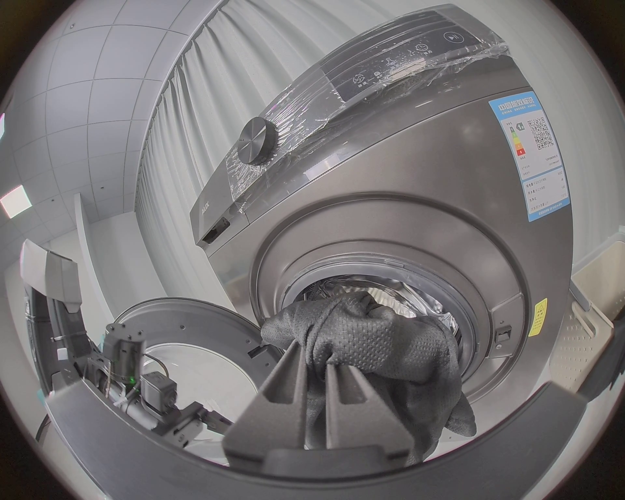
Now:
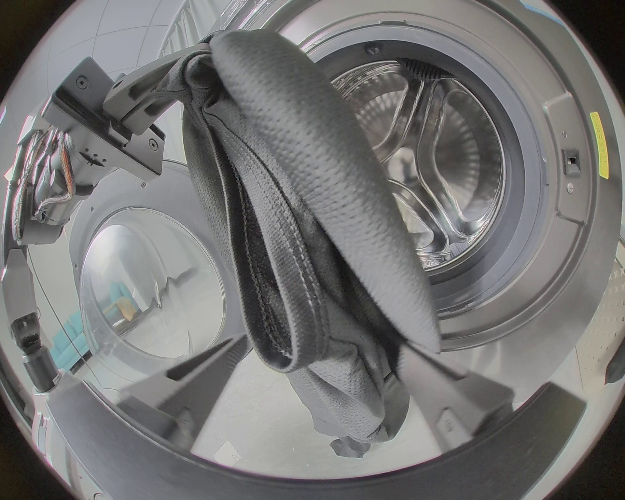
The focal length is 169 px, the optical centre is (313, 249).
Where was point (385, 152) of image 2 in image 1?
hidden
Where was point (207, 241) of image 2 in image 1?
[244, 365]
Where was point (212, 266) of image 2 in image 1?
[249, 381]
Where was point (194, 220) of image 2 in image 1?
[231, 352]
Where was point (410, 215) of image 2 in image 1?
[396, 303]
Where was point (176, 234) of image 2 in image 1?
[218, 362]
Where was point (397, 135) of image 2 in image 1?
hidden
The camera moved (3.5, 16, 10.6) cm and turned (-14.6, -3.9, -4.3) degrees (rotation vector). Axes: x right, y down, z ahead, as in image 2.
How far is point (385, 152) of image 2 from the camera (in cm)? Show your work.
In image 1: hidden, so can't triangulate
Estimated depth ≈ 36.3 cm
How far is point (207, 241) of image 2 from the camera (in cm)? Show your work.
In image 1: (244, 365)
Lens distortion: too large to triangulate
Estimated depth ≈ 24.5 cm
